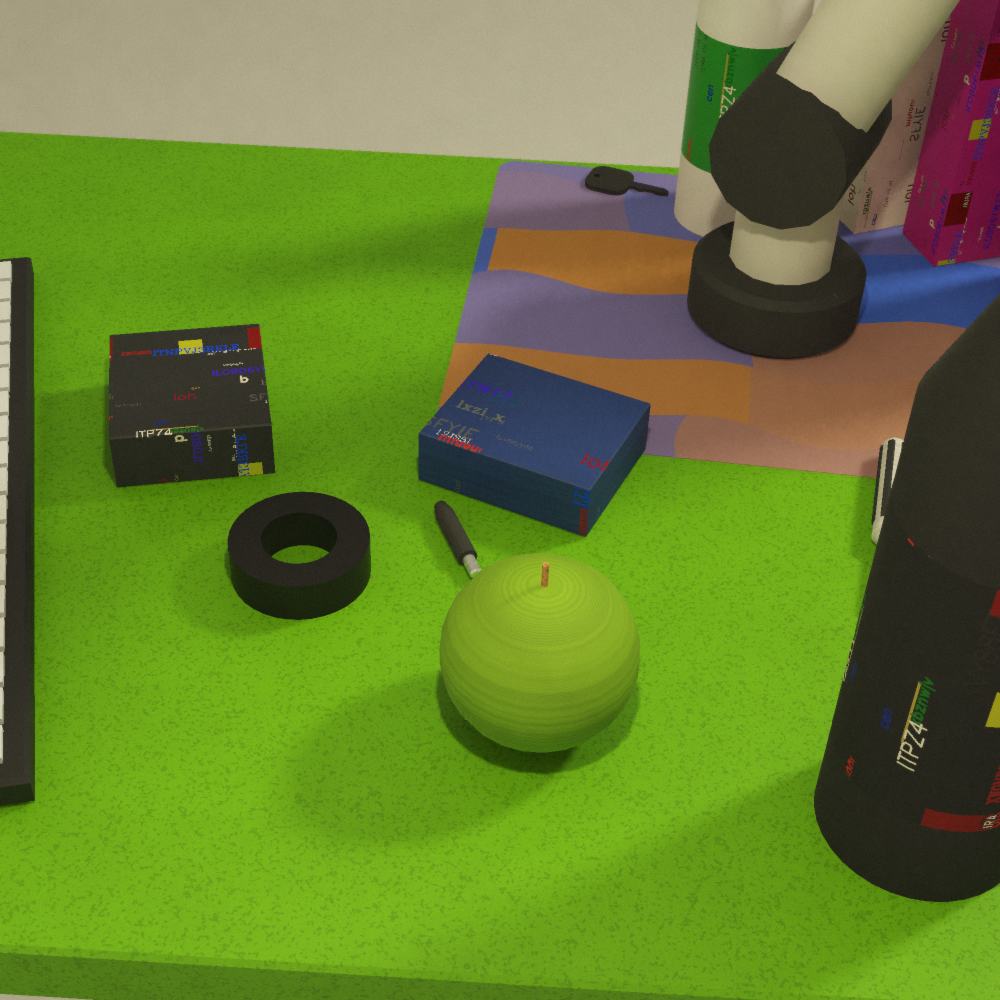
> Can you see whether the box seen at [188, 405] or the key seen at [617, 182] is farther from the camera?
key
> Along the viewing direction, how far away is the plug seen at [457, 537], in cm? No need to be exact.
68
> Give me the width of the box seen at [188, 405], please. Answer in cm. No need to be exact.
7
